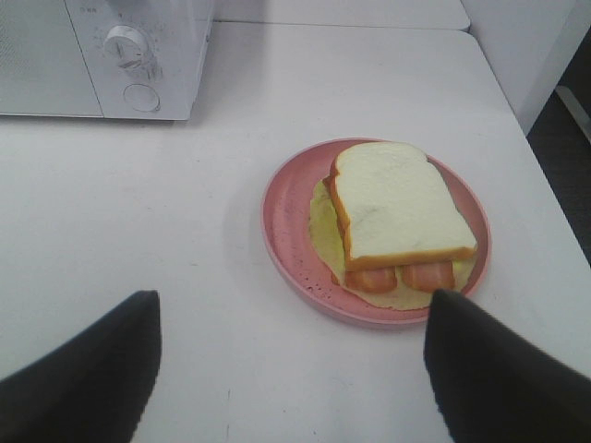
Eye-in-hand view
Measured along the approach axis, the fingertips are short of the small round button at pixel (142, 97) by 39.9 centimetres.
The horizontal offset in the image from the tool tip to the microwave at pixel (109, 59) is 17.3 centimetres left.
To face the knob at pixel (126, 45) head-on, the hand should translate 14.8 centimetres left and 5.7 centimetres up.
The microwave at pixel (109, 59) sits 45.3 centimetres from the camera.
To line the gripper up with the small round button at pixel (142, 97), it needs to move 15.3 centimetres left.
